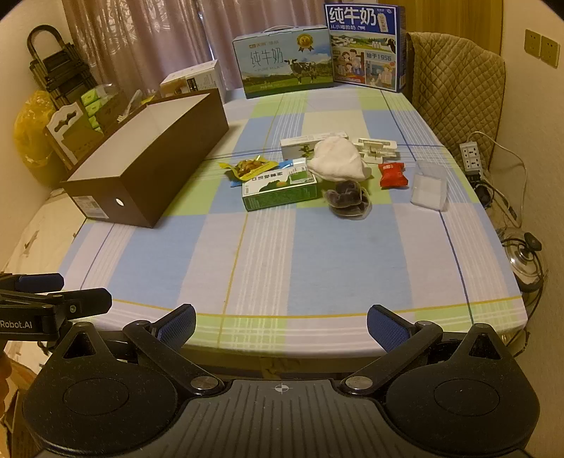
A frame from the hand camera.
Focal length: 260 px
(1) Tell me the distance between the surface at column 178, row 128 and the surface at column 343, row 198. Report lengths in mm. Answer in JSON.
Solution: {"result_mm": 320}
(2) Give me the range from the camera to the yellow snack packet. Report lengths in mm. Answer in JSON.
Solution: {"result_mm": 413}
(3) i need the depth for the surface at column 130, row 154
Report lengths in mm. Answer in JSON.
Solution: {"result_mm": 565}
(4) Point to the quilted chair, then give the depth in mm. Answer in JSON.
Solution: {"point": [455, 85], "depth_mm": 610}
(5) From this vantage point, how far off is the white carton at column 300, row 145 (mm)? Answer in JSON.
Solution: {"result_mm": 441}
